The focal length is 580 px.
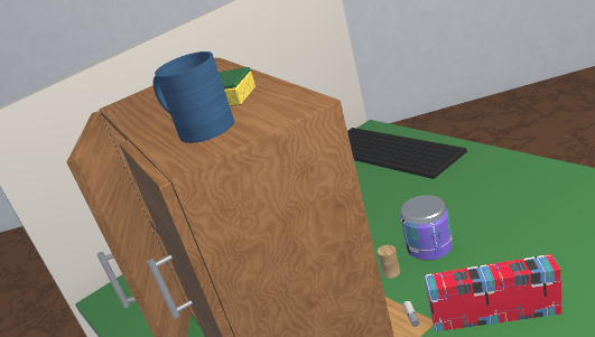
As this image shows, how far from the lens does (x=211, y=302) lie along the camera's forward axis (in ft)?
2.327

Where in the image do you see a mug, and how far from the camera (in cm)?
(194, 96), 68.5 cm

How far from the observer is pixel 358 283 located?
814 mm

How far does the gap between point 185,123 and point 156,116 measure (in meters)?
0.151

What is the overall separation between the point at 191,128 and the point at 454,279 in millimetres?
489

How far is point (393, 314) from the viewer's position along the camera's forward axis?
1.019m

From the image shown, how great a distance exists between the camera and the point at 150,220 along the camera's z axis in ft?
3.404

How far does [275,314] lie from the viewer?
757 millimetres

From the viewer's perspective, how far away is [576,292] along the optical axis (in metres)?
0.974

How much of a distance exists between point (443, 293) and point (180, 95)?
0.519 meters

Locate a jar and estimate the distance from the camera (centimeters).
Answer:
[426, 227], 108.2 centimeters

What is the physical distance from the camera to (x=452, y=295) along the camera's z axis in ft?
3.041

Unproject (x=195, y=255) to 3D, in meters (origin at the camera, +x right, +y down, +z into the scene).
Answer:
(-0.121, 0.103, 0.678)

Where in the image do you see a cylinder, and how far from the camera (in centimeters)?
[388, 261], 108.6 centimeters

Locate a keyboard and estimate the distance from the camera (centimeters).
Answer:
[402, 152], 147.5 centimeters

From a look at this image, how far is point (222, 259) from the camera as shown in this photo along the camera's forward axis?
0.690 meters

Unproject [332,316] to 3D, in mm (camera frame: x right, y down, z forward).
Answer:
(48, 205, 810)

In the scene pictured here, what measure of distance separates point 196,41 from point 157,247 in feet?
1.757
